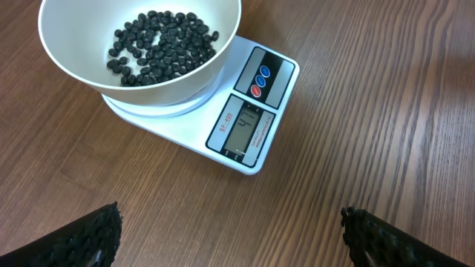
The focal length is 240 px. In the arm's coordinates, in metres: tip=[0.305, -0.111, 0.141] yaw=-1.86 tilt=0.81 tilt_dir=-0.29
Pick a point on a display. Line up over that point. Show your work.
Display: at (248, 119)
Spot straight below the gripper: (236, 221)
Gap right in the picture ≈ 0.012 m
Gap up in the picture ≈ 0.105 m
Picture right, in the arm's axes = (cos(yaw), sin(yaw)) = (cos(-1.86), sin(-1.86)) = (-0.285, -0.958)
Picture up, in the arm's axes = (-sin(yaw), cos(yaw)) = (0.958, -0.285)
Move = gap right × picture right + gap up × picture up = 0.012 × (-0.285, -0.958) + 0.105 × (0.958, -0.285) = (0.097, -0.041) m
New position = tip + move = (0.305, -0.111) + (0.097, -0.041) = (0.402, -0.152) m
Length of the move = √(0.097² + (-0.041)²) = 0.105 m
Lined up already (within 0.02 m)? 0.105 ≥ 0.02, so no
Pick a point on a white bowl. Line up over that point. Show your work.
White bowl: at (78, 22)
Spot straight below the gripper: (236, 221)
Gap right in the picture ≈ -0.155 m
Gap up in the picture ≈ 0.179 m
Picture right, in the arm's axes = (cos(yaw), sin(yaw)) = (cos(-1.86), sin(-1.86)) = (-0.285, -0.958)
Picture up, in the arm's axes = (-sin(yaw), cos(yaw)) = (0.958, -0.285)
Move = gap right × picture right + gap up × picture up = -0.155 × (-0.285, -0.958) + 0.179 × (0.958, -0.285) = (0.216, 0.097) m
New position = tip + move = (0.305, -0.111) + (0.216, 0.097) = (0.521, -0.014) m
Length of the move = √(0.216² + 0.097²) = 0.237 m
Lined up already (within 0.02 m)? 0.237 ≥ 0.02, so no
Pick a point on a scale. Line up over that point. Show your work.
Scale: at (223, 122)
Spot straight below the gripper: (236, 221)
Gap right in the picture ≈ -0.015 m
Gap up in the picture ≈ 0.099 m
Picture right, in the arm's axes = (cos(yaw), sin(yaw)) = (cos(-1.86), sin(-1.86)) = (-0.285, -0.958)
Picture up, in the arm's axes = (-sin(yaw), cos(yaw)) = (0.958, -0.285)
Move = gap right × picture right + gap up × picture up = -0.015 × (-0.285, -0.958) + 0.099 × (0.958, -0.285) = (0.099, -0.014) m
New position = tip + move = (0.305, -0.111) + (0.099, -0.014) = (0.404, -0.125) m
Length of the move = √(0.099² + (-0.014)²) = 0.100 m
Lined up already (within 0.02 m)? 0.100 ≥ 0.02, so no
